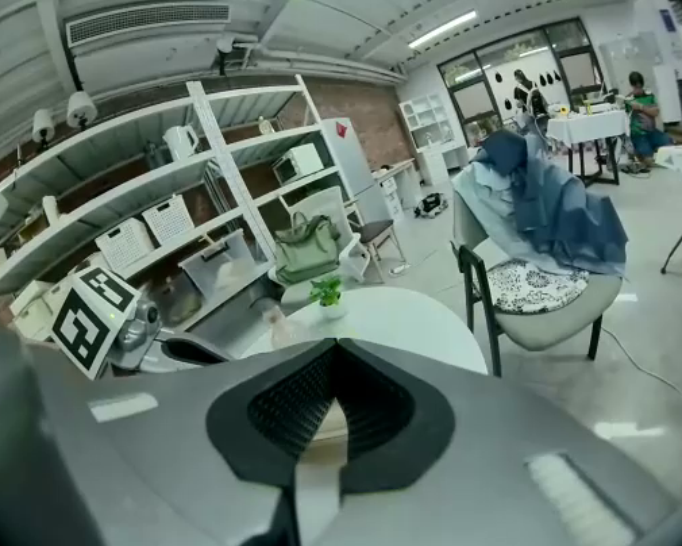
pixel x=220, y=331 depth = 172.9cm
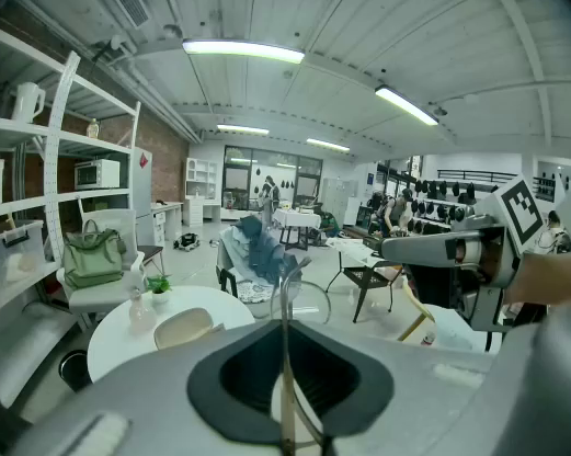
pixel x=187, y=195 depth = 430.6cm
